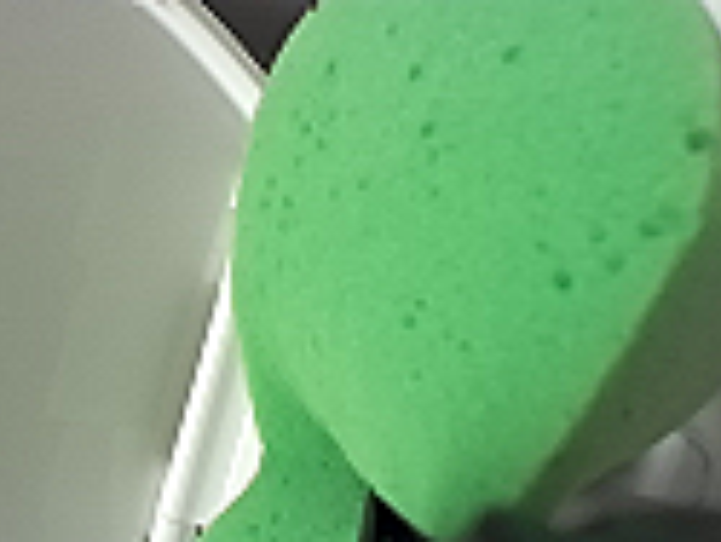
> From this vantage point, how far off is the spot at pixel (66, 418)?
The spot at pixel (66, 418) sits about 224 millimetres away.
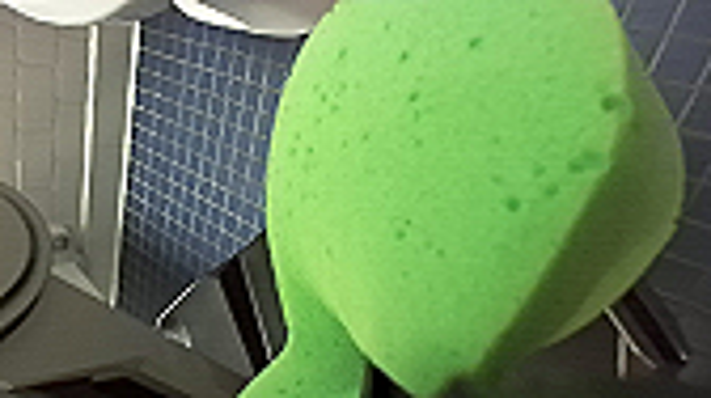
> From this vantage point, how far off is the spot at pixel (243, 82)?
The spot at pixel (243, 82) sits about 809 millimetres away.
